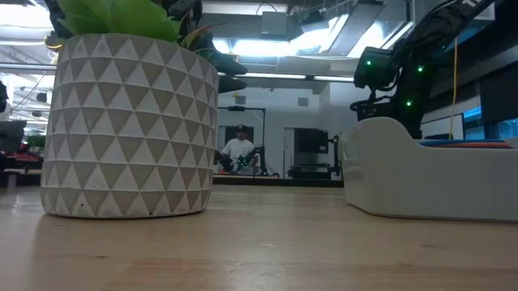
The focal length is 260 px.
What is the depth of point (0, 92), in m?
0.399
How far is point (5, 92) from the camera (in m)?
0.409
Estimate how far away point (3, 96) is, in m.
0.402
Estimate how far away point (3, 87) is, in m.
0.407
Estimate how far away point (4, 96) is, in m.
0.403
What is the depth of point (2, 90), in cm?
40.3
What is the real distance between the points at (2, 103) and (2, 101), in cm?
0.3
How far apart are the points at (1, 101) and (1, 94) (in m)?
0.012
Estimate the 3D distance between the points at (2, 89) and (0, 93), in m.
0.010
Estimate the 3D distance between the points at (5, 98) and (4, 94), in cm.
0.8
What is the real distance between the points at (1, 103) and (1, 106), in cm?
0.4
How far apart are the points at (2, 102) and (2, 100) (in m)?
0.002
